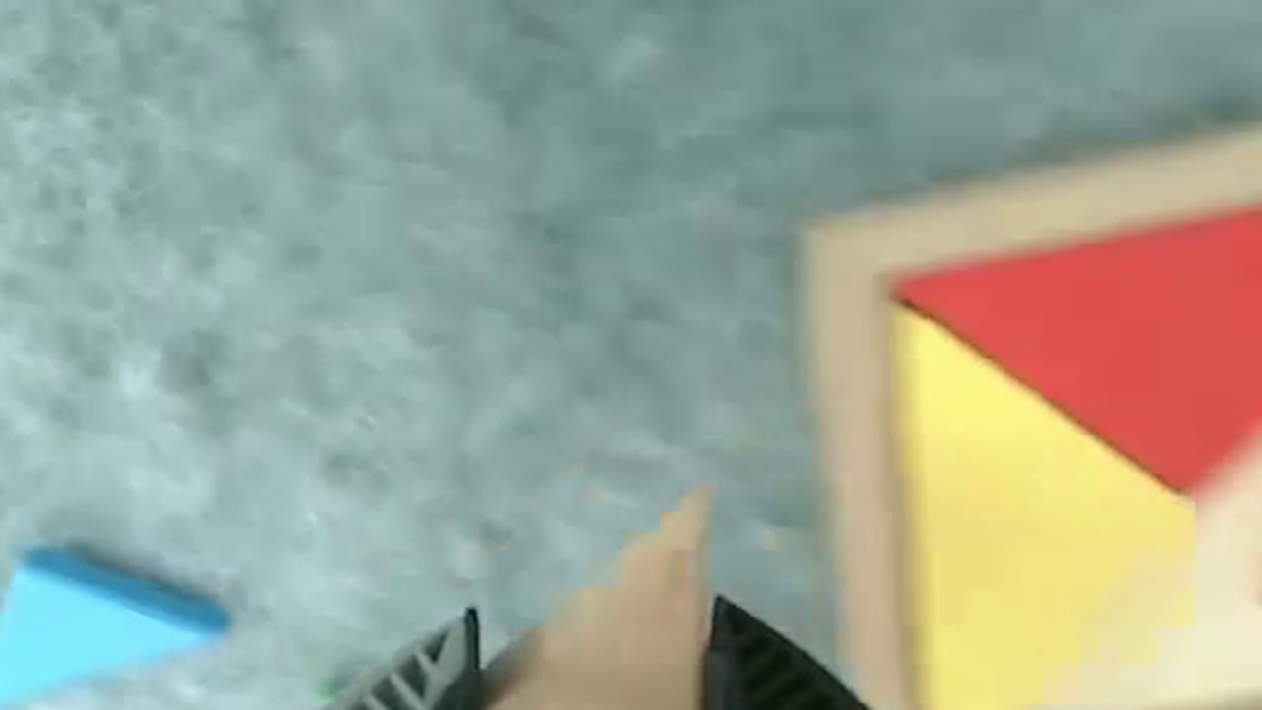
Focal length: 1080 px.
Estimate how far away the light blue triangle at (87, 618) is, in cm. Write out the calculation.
Actual size ≈ 2.4 cm
Endpoints: (67, 549), (105, 675)
Size in pixels = sqrt((105 - 67)^2 + (675 - 549)^2) = 132 px
Depth = focal length * actual size / size in pixels = 1080 * 2.4 / 132 = 19.6 cm
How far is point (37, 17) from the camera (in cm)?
15.1
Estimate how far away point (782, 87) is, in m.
0.152
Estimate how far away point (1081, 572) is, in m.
0.178
